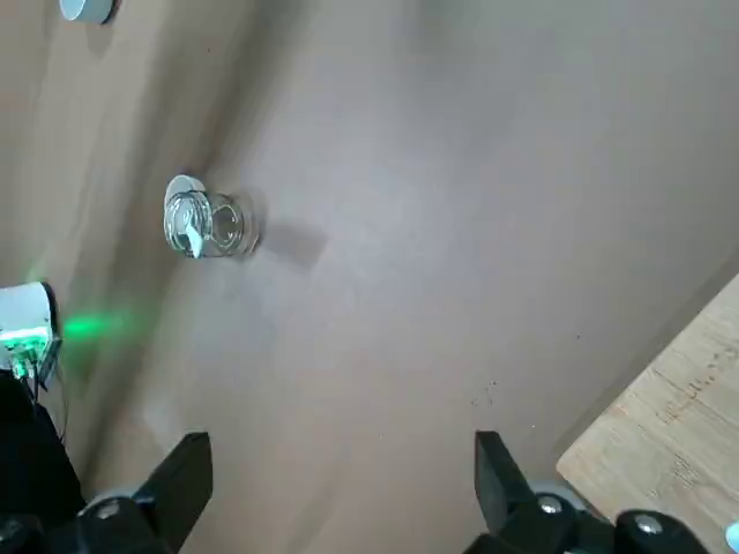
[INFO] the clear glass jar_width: 3.2 in
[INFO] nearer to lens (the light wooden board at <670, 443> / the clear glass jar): the light wooden board
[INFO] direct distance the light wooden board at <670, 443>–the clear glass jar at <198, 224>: 19.9 in
